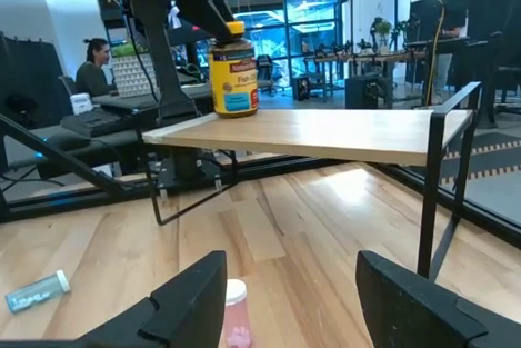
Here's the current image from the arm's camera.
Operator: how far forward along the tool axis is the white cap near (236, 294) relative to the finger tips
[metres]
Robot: 0.151 metres.
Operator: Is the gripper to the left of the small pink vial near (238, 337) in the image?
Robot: No.
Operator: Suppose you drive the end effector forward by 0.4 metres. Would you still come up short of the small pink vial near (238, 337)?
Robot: No.
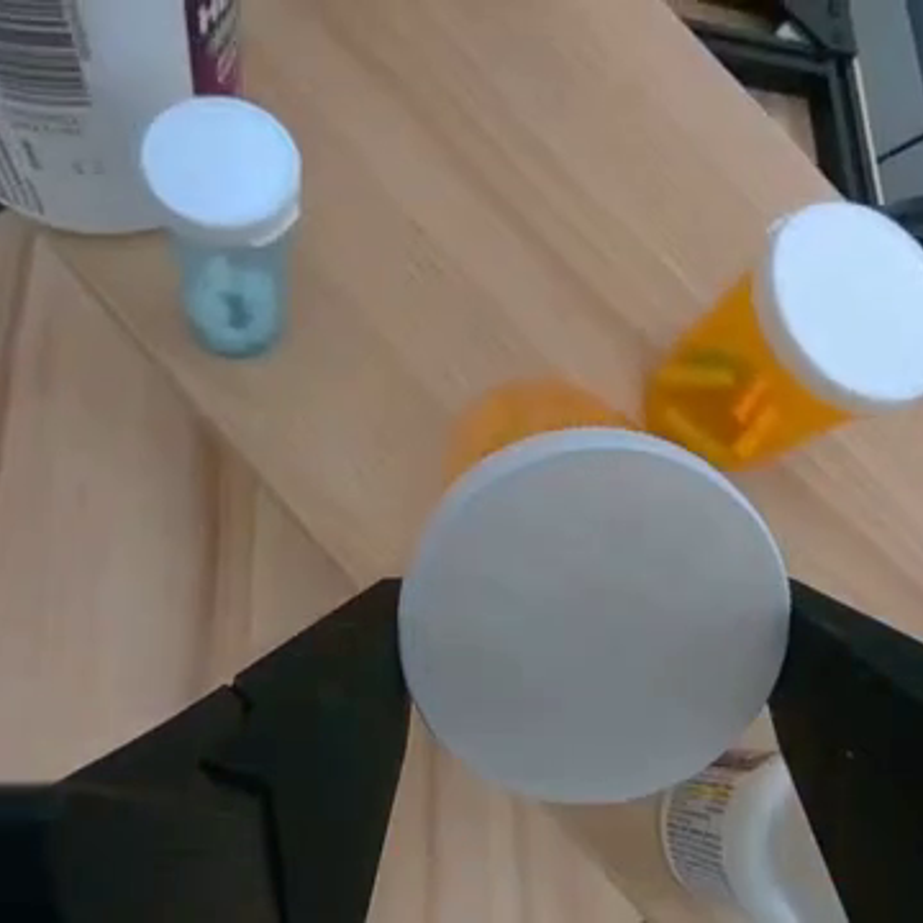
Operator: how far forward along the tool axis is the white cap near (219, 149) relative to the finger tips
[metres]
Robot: 0.058 metres.
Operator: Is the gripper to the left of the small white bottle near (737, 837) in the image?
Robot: Yes.
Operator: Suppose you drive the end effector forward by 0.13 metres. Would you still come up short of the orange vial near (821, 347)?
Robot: No.
